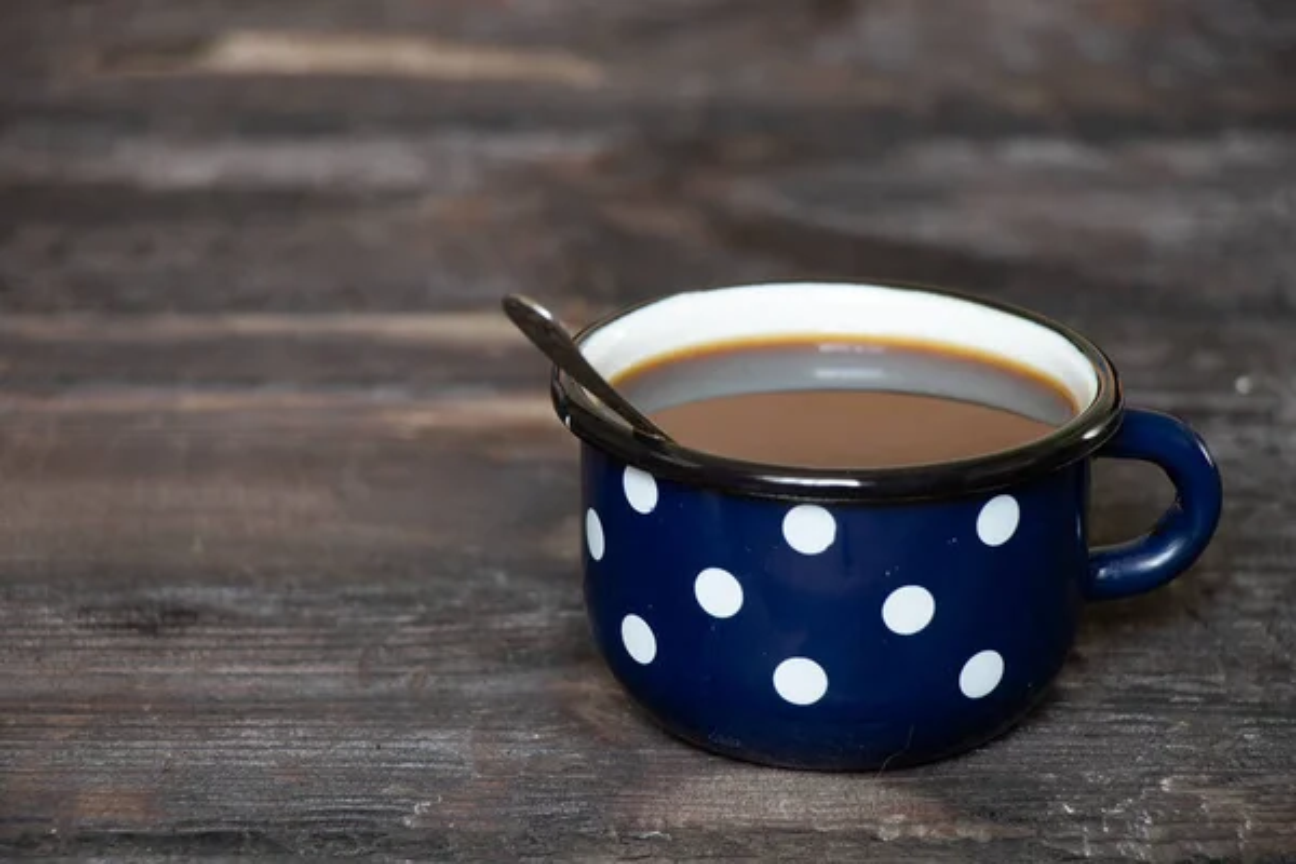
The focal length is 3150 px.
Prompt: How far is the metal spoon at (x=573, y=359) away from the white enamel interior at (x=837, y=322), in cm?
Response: 6.7 cm

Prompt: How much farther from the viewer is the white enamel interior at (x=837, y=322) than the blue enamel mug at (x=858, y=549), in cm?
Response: 7.7 cm

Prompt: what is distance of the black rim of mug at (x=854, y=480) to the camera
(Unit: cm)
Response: 49.6 cm

